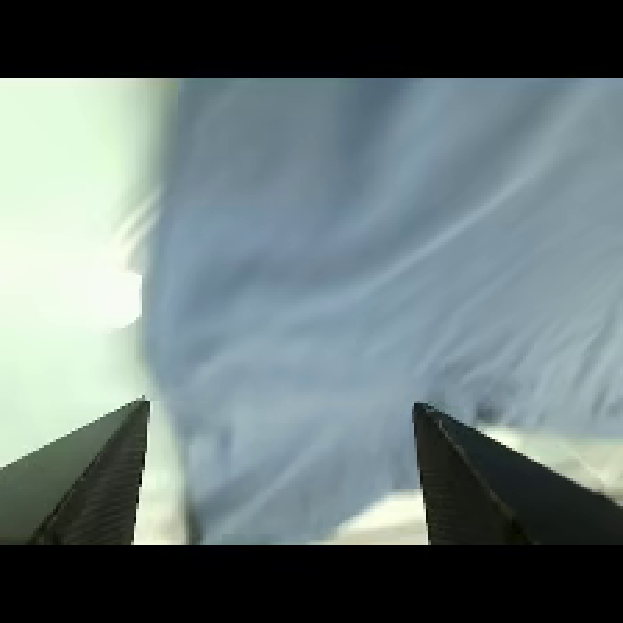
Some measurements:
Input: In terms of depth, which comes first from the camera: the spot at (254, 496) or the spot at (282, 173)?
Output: spot at (282, 173)
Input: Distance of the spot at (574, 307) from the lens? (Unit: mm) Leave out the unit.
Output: 393
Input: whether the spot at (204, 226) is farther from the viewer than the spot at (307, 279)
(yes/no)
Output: No
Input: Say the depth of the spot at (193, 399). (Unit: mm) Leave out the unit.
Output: 279
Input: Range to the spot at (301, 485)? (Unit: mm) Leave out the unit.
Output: 372
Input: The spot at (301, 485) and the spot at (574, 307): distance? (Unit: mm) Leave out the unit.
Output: 190
